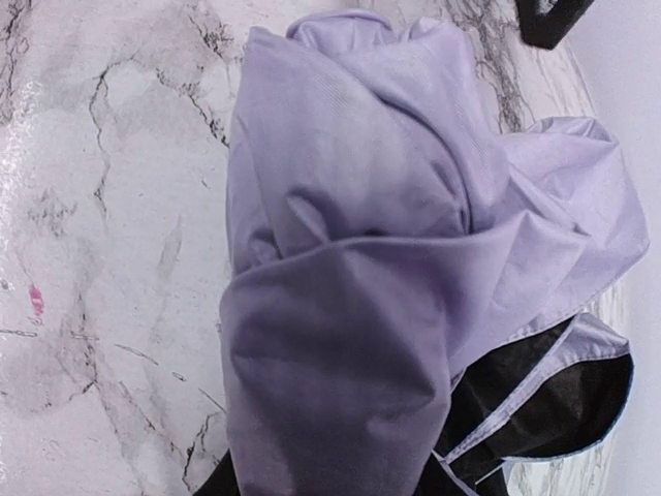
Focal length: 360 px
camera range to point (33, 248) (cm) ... 8
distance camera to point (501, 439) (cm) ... 9
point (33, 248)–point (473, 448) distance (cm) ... 15
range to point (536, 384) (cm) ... 9
